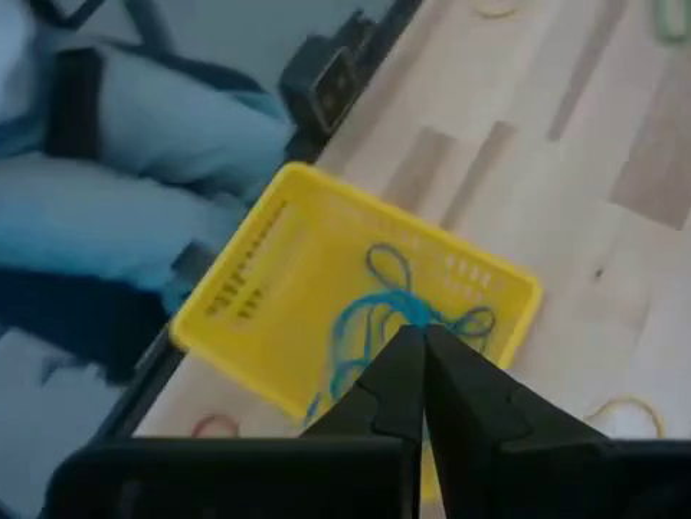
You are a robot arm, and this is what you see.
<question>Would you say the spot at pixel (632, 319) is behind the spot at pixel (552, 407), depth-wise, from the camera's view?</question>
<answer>yes</answer>
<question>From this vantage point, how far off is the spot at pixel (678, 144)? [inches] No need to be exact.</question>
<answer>11 inches</answer>
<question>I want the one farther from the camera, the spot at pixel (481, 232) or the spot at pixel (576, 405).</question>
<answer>the spot at pixel (481, 232)</answer>
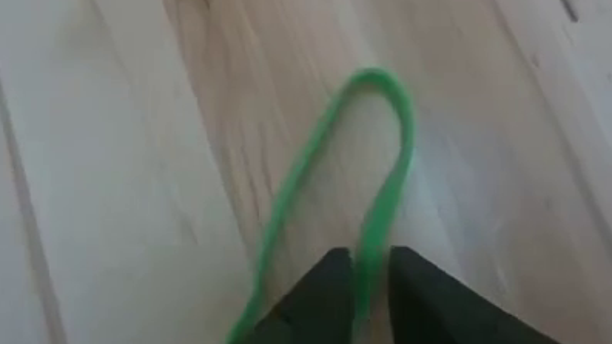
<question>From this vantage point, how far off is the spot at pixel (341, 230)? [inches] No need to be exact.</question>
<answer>4 inches</answer>
